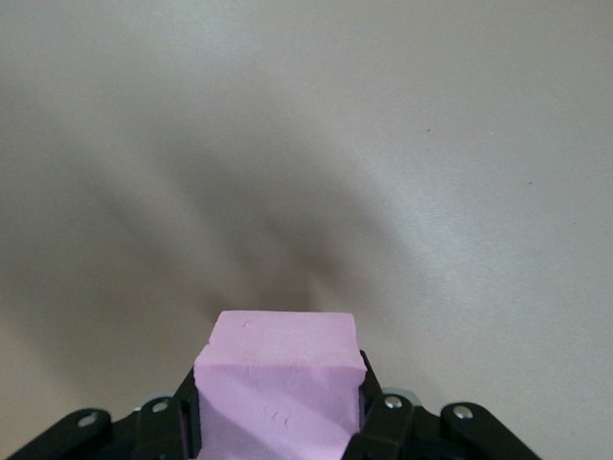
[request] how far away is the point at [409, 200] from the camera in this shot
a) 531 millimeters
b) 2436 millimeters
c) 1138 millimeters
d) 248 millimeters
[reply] d
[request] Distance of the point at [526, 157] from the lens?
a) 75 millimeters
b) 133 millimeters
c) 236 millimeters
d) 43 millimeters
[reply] c
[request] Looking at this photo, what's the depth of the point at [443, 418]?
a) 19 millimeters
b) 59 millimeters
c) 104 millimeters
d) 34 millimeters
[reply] c
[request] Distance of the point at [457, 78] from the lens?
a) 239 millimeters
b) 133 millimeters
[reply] a
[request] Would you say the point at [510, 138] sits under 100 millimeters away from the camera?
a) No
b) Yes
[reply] a
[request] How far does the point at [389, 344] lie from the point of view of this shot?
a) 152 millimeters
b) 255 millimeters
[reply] b
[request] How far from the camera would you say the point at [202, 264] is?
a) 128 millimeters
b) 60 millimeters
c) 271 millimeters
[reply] c
